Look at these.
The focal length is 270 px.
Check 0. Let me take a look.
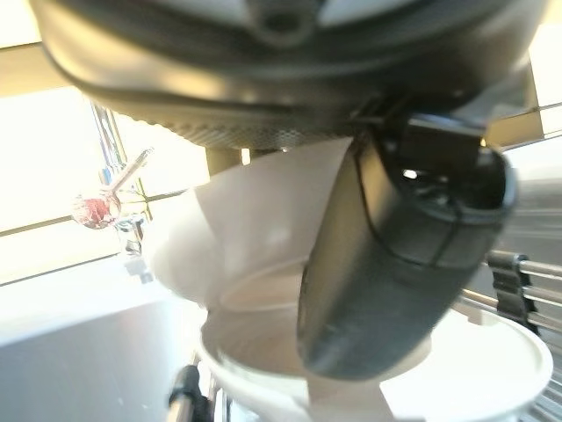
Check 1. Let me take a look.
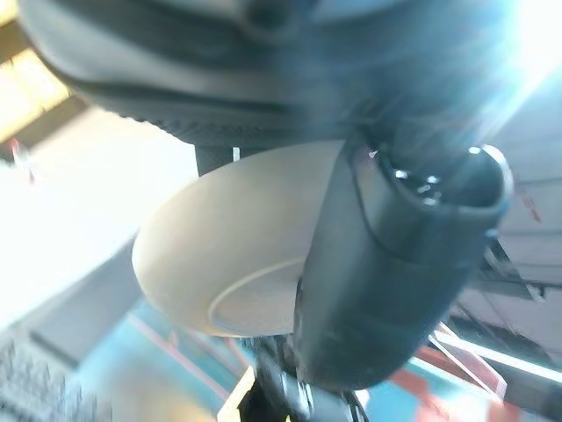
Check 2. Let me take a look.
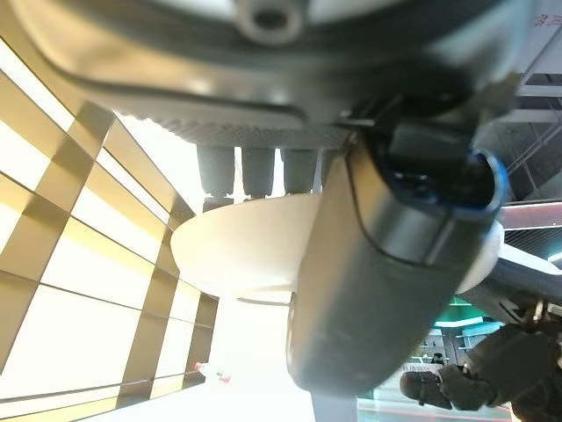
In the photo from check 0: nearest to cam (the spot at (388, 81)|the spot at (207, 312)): The spot at (388, 81)
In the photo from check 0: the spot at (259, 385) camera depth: 10.0 centimeters
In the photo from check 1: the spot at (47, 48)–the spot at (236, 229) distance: 5.8 centimeters
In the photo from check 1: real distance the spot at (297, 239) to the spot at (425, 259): 3.9 centimeters
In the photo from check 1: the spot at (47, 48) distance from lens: 4.8 centimeters
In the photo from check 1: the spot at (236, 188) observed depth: 8.4 centimeters
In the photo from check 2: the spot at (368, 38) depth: 5.0 centimeters
